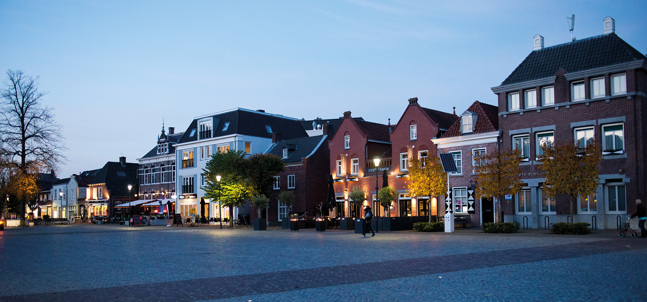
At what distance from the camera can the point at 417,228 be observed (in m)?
29.8

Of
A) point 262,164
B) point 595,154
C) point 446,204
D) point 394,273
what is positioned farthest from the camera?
point 262,164

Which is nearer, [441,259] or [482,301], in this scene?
[482,301]

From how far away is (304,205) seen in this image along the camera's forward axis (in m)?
48.9

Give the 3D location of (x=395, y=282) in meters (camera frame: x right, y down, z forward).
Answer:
(1.41, 2.58, 10.17)

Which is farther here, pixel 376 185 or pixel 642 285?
pixel 376 185

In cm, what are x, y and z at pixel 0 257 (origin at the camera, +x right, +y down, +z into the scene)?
(-1064, 351, 1711)

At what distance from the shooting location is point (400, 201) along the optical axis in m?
41.7

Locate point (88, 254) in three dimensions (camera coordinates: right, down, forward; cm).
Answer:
(-801, 351, 1772)

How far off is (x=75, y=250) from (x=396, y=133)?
27777 millimetres

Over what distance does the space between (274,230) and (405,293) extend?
26812 mm

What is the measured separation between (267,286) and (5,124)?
44690 millimetres

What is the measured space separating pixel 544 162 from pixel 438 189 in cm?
797

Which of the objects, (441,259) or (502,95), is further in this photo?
(502,95)

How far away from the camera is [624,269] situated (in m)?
11.3

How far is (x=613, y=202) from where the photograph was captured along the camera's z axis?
28609 millimetres

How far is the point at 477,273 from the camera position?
11227 mm

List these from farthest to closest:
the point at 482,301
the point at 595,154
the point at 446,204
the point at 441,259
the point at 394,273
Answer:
the point at 446,204 > the point at 595,154 > the point at 441,259 > the point at 394,273 > the point at 482,301

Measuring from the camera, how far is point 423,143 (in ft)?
131

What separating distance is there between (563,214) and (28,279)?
27665 millimetres

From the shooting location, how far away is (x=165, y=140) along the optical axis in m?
68.0

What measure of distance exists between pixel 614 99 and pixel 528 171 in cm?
639

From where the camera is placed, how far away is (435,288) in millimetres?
9500
